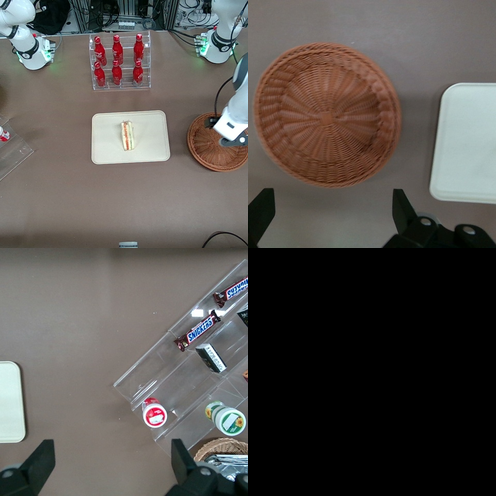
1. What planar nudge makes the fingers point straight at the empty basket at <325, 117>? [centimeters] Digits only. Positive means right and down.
(-3.9, -2.8)
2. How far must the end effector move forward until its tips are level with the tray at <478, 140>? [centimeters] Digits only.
25.2
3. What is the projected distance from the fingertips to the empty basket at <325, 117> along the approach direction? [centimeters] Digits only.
27.8
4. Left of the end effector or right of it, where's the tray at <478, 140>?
right
